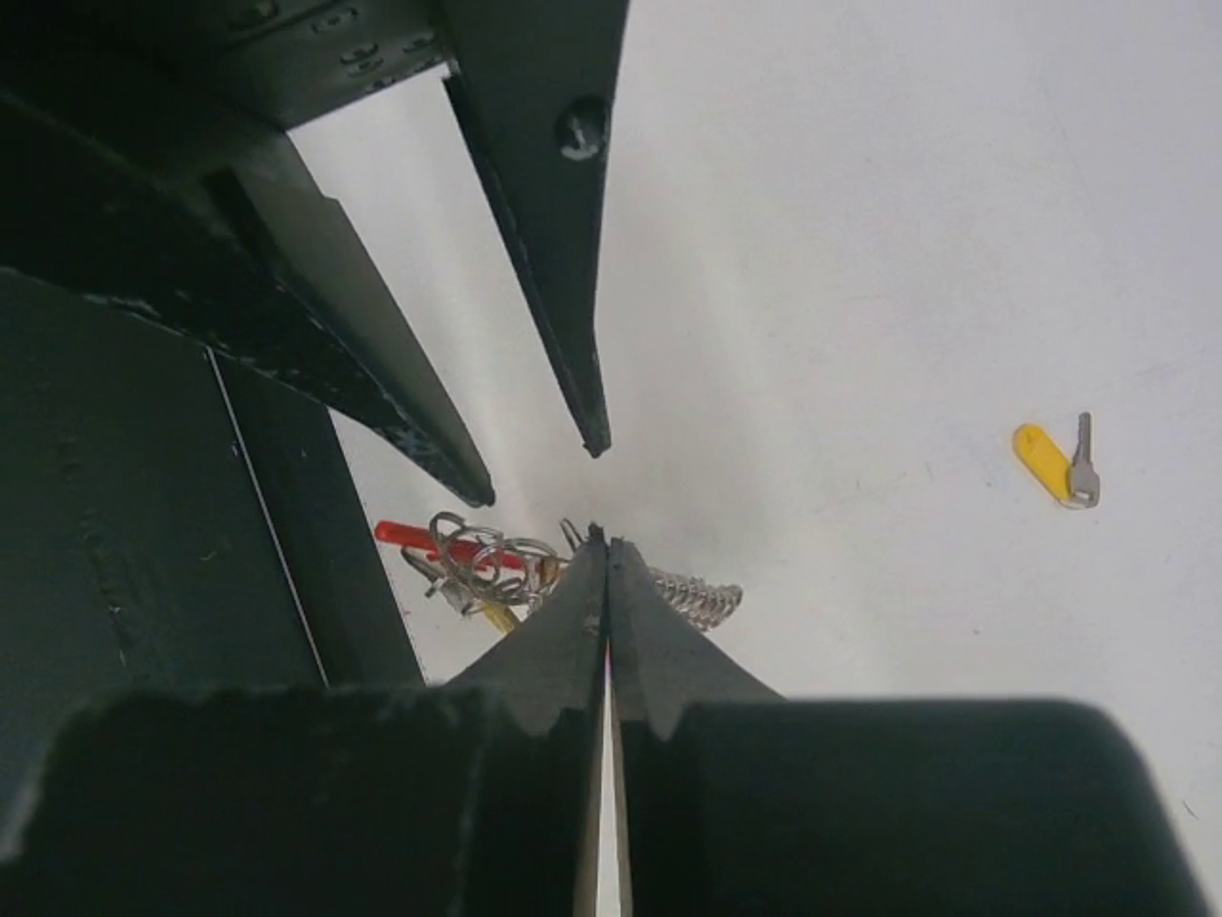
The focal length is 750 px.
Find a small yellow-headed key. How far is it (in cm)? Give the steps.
Location: (1037, 449)
Endpoints: (1018, 431), (1069, 486)
Apparent size = sqrt((1069 - 1018)^2 + (486 - 431)^2) = 75 px
Actual size ≈ 4.1 cm
Depth = focal length * actual size / apparent size = 750 * 4.1 / 75 = 41.0 cm
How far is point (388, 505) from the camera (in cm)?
31.4
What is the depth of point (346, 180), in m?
0.327
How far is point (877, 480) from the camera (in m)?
0.374
